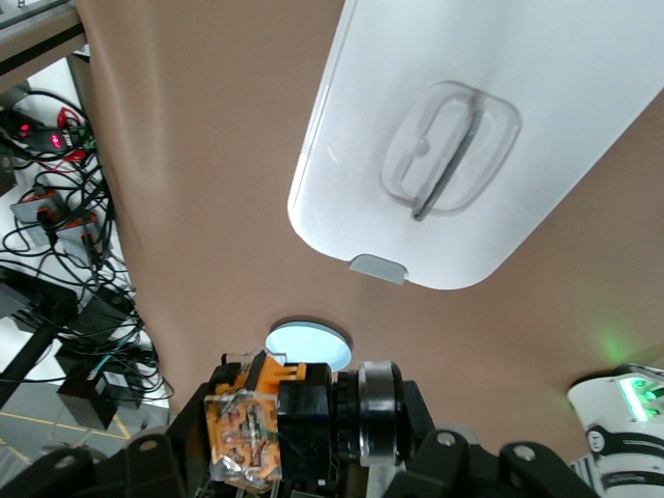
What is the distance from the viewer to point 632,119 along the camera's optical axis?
1.004ft

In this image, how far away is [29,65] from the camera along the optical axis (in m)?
0.390

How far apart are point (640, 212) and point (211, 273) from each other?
67.9 cm

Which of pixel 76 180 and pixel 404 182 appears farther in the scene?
pixel 76 180

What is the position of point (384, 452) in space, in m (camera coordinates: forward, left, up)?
(0.127, -0.016, -0.064)

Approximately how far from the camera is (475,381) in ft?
2.911

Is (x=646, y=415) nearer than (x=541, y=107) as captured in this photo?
No

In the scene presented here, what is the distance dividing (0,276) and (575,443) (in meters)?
1.445

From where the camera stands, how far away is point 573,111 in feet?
1.005

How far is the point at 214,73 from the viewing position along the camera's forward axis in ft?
1.566

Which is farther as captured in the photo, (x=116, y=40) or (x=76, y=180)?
(x=76, y=180)

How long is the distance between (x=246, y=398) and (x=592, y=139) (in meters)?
0.333

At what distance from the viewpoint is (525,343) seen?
76.9cm

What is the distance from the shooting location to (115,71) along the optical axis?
0.488m

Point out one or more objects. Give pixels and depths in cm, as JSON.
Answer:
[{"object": "blue plate", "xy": [308, 339], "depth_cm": 84.4}]

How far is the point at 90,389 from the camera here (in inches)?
41.63

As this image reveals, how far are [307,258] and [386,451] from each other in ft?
1.847

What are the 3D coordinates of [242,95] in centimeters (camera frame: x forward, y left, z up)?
(49.4, 11.4, 19.1)
